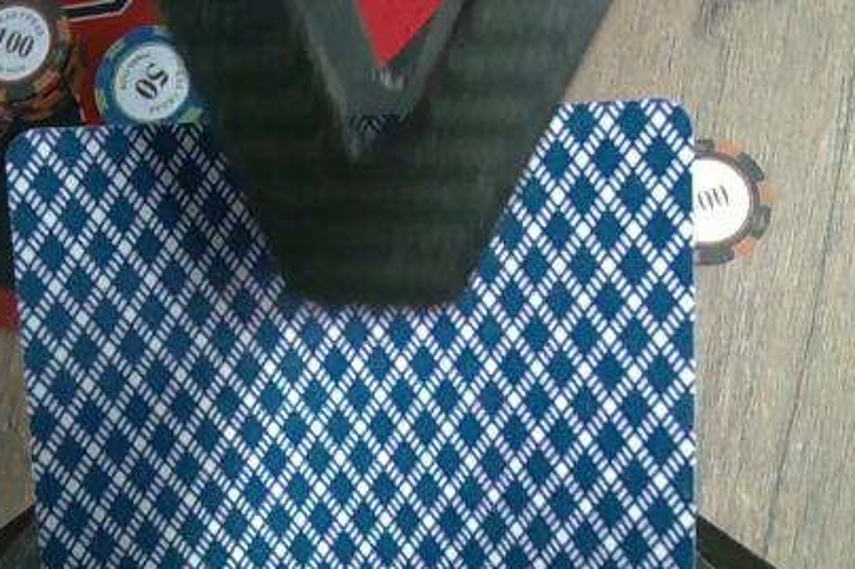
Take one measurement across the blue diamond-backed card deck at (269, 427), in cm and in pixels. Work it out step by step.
Physical size: about 5.9 cm
Edges: (30, 431), (692, 421)
Apparent size = sqrt((692 - 30)^2 + (431 - 421)^2) = 662 px
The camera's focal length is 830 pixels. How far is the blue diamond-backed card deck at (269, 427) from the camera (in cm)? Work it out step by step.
Distance from the camera = focal length * physical size / apparent size = 830 * 5.9 / 662 = 7.4 cm
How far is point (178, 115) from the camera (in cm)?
27.1
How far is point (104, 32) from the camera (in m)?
0.293
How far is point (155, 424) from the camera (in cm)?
7.5
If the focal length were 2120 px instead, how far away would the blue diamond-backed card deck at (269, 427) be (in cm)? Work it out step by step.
Distance from the camera = focal length * physical size / apparent size = 2120 * 5.9 / 662 = 18.9 cm
